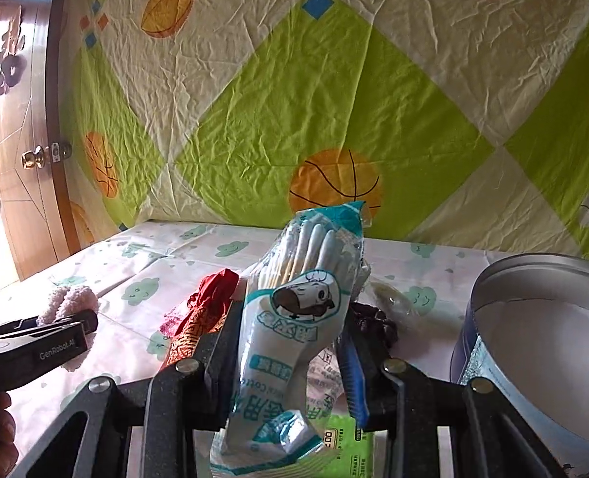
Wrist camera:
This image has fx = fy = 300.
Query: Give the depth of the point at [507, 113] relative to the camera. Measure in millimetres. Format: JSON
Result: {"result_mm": 315}
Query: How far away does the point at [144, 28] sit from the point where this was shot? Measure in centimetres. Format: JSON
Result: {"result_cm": 44}
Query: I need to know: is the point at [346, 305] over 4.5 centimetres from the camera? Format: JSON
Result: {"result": true}
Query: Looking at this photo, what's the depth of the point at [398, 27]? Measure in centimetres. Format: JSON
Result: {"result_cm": 32}
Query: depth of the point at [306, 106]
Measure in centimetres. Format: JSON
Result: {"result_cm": 41}
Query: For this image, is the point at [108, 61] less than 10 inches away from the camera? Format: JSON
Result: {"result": false}
